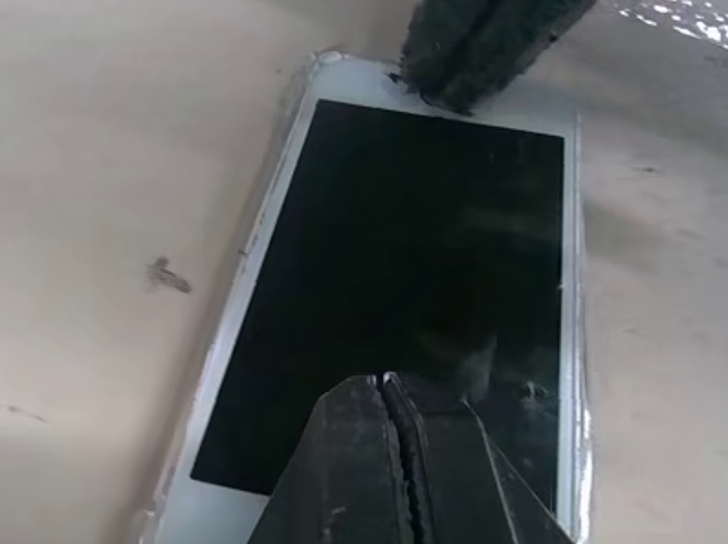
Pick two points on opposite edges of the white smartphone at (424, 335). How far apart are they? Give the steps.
Physical size ≈ 6.2 cm
Edges: (217, 335), (580, 335)
Size in pixels = 580 - 217 = 363 px
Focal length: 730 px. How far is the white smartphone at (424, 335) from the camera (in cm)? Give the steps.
Distance from the camera = focal length × physical size / size in pixels = 730 × 6.2 / 363 = 12.5 cm
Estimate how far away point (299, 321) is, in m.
0.118
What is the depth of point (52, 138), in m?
0.134
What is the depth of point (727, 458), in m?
0.119
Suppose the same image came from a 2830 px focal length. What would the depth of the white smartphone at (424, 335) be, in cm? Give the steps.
Distance from the camera = focal length × physical size / size in pixels = 2830 × 6.2 / 363 = 48.3 cm
